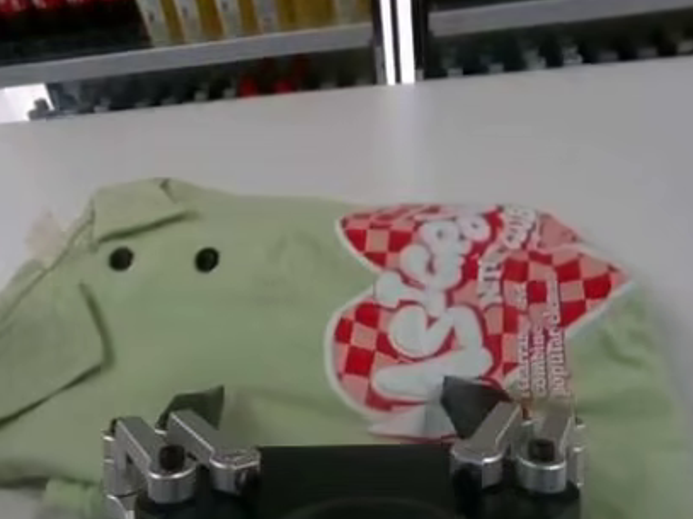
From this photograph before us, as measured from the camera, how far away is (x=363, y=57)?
123.3 cm

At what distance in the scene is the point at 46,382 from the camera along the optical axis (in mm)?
249

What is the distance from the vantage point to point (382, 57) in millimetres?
943

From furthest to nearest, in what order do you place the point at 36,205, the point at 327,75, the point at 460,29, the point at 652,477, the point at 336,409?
1. the point at 327,75
2. the point at 460,29
3. the point at 36,205
4. the point at 336,409
5. the point at 652,477

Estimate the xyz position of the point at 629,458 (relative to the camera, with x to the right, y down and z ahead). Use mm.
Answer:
(97, 69, 195)

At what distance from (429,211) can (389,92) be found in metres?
0.259

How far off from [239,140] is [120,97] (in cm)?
100.5

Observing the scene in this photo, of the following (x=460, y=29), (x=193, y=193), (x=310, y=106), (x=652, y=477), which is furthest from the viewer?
(x=460, y=29)

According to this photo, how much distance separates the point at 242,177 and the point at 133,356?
203 millimetres

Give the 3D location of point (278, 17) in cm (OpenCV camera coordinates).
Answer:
(-12.5, -43.9, 103.3)

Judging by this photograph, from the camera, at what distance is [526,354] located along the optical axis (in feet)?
0.743

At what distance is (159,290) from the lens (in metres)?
0.276

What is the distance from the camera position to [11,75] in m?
1.127

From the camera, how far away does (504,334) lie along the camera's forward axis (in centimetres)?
23.4

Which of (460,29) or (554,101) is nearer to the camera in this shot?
(554,101)

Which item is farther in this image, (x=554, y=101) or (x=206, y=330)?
(x=554, y=101)

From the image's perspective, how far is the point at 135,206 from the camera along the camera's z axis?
0.341 metres

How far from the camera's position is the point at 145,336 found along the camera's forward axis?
25.9 centimetres

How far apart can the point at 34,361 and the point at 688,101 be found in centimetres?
46.5

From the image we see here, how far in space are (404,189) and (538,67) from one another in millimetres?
838

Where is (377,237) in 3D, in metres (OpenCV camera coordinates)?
(0.015, -0.011, 0.279)

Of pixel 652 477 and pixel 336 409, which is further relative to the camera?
pixel 336 409

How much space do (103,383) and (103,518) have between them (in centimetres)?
5.8
